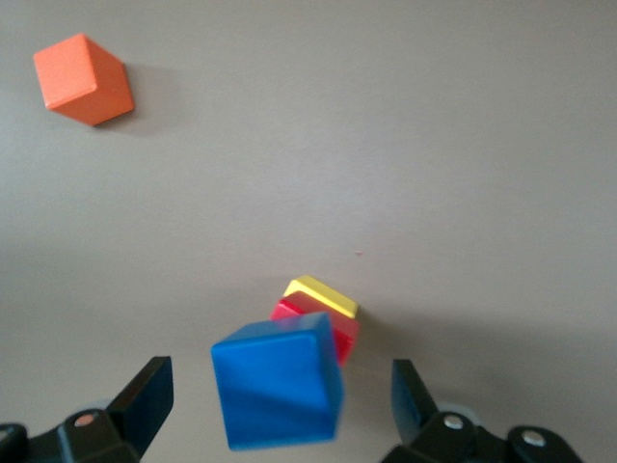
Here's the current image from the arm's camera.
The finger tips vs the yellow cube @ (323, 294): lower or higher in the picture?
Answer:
Lower
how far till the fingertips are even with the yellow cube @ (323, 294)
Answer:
11.4 cm
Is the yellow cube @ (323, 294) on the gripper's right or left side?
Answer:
Right
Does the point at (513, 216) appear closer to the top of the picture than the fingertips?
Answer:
Yes
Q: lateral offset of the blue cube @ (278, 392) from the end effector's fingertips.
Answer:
Left: 0.4 cm
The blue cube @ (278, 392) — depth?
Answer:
16.3 cm
